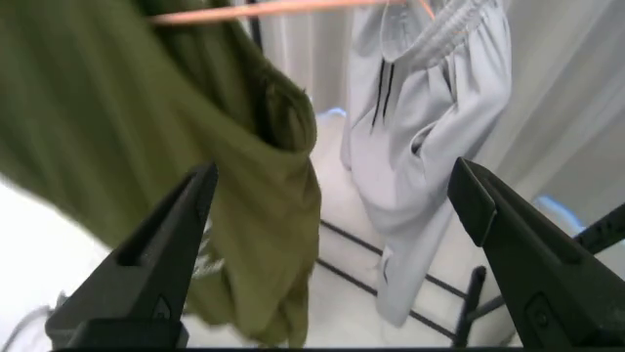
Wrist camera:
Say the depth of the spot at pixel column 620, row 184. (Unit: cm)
The spot at pixel column 620, row 184 has a depth from the camera of 104.2 centimetres.

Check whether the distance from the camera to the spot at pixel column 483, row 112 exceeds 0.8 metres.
no

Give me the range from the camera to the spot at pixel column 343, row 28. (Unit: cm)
Measured from the camera, the spot at pixel column 343, row 28 is 129.0 centimetres away.

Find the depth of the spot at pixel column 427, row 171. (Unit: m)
From the lens, the spot at pixel column 427, row 171 is about 0.427 metres away.

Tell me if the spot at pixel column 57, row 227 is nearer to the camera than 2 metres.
yes

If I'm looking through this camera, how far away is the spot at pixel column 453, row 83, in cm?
Seen from the camera, the spot at pixel column 453, row 83 lies at a depth of 37.1 centimetres.

